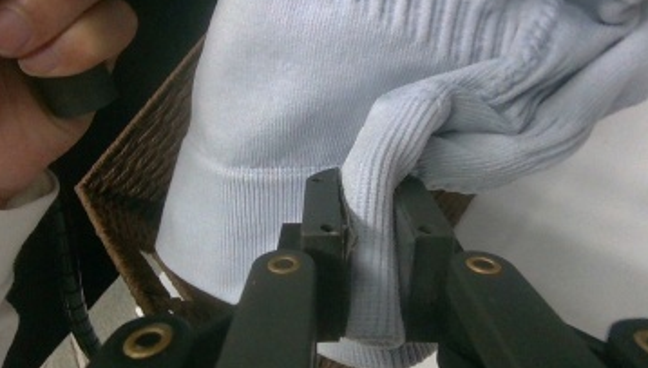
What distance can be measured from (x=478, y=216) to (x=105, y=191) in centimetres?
32.8

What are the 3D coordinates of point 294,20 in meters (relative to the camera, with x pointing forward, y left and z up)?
(0.108, 0.008, 0.045)

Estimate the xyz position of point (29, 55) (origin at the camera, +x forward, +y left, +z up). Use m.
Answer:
(0.132, 0.100, 0.044)

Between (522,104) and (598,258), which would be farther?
(598,258)

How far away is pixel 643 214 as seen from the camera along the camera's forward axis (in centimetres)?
23.3

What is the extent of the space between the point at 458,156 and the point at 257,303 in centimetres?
7.2

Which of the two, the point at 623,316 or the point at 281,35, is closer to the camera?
the point at 281,35

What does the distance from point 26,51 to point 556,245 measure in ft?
0.94

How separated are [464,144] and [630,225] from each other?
19.3 centimetres

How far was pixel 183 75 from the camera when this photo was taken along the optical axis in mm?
377

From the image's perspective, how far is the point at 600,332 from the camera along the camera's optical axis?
0.22 m

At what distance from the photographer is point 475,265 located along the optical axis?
0.234 ft

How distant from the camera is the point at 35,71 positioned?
0.14 metres

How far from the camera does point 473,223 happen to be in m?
0.28

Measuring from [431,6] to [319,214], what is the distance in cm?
6.3

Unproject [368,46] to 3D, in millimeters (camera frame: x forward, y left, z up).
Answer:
(107, -12, 37)

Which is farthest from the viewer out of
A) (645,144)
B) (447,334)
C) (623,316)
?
(645,144)

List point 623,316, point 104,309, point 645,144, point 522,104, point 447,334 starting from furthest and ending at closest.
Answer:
1. point 104,309
2. point 645,144
3. point 623,316
4. point 522,104
5. point 447,334

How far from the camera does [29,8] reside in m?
0.12

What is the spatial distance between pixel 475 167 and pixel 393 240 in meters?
0.04

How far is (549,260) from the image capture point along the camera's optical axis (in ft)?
0.81

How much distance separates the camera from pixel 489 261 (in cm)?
7.1
